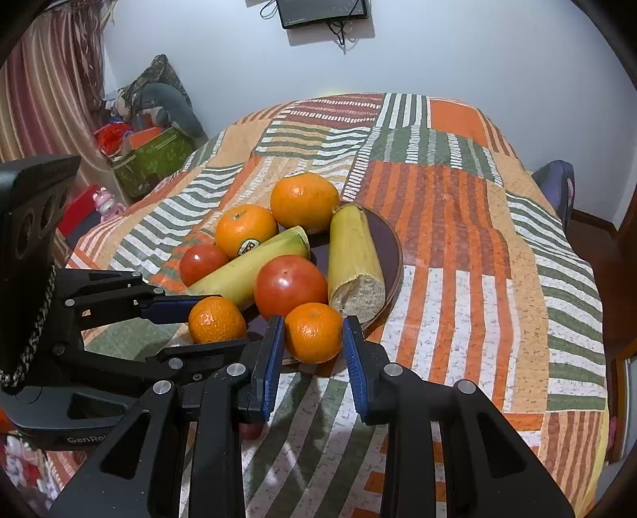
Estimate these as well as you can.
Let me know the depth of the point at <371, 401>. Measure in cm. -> 6.7 cm.
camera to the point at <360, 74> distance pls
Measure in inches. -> Estimated at 35.3 in.
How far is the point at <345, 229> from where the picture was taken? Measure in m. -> I'd estimate 0.183 m.
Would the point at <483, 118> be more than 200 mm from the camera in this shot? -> yes
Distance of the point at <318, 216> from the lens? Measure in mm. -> That's 214 mm.
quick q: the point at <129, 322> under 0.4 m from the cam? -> yes
